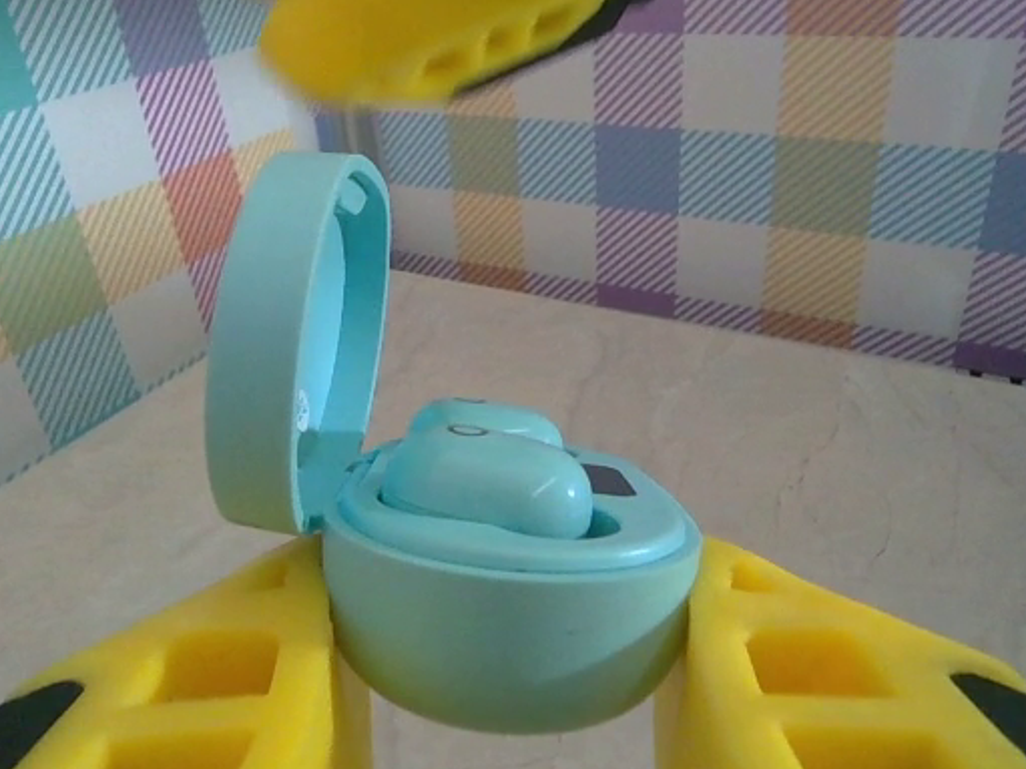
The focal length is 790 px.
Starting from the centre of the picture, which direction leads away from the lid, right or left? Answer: right
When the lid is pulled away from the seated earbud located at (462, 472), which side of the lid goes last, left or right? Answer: right
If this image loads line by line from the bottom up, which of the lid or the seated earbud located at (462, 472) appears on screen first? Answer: the seated earbud
